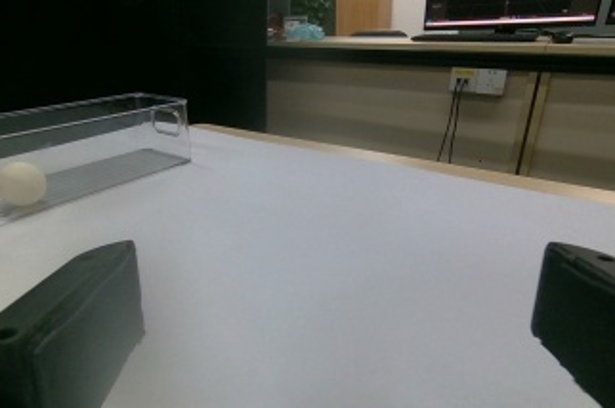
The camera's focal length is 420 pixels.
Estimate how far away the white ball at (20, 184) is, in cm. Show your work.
Physical size ≈ 3.7 cm
Edge pixels: (20, 163), (20, 204)
Size in the image = 204 − 163 = 41 px
Distance from the camera = focal length × physical size ÷ size in the image = 420 × 3.7 ÷ 41 = 37.9 cm
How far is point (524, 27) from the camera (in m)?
1.565
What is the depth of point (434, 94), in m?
1.478
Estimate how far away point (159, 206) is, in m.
0.383
